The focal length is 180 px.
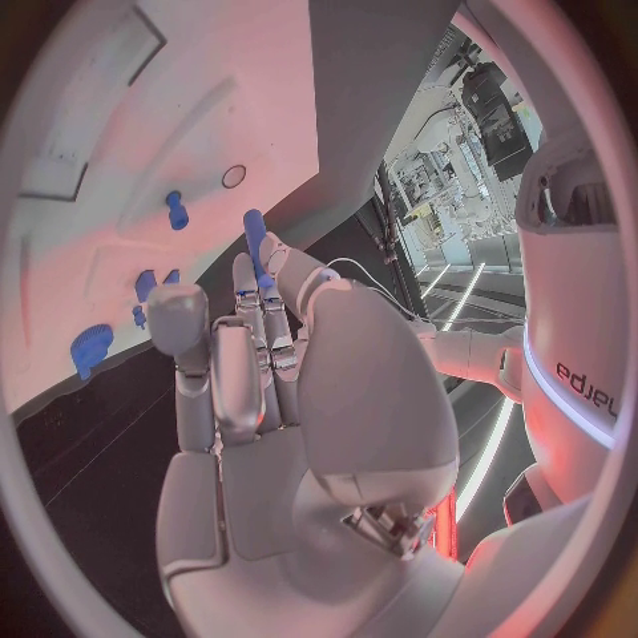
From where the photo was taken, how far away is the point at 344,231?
637 millimetres

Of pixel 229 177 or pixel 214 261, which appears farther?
pixel 214 261

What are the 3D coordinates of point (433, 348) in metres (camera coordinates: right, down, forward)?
(0.297, 0.061, 0.378)

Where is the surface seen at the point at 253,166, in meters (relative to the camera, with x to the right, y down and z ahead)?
(-0.052, -0.106, 0.131)

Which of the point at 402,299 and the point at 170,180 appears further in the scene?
the point at 402,299

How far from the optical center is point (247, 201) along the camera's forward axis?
0.170 m

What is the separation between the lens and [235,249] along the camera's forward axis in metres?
0.256

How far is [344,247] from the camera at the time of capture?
64.6cm

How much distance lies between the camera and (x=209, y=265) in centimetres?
23.2

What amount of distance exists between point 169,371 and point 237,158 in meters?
0.935

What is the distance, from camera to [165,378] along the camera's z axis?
67.8 centimetres

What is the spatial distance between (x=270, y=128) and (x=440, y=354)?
46.9 centimetres

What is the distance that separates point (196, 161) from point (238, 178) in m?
0.048

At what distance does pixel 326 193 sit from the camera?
0.293 metres

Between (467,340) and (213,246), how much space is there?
51.5 cm

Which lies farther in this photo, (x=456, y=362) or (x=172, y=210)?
(x=456, y=362)

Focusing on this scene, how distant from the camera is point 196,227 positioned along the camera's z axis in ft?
0.467

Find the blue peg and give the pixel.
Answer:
(254, 242)
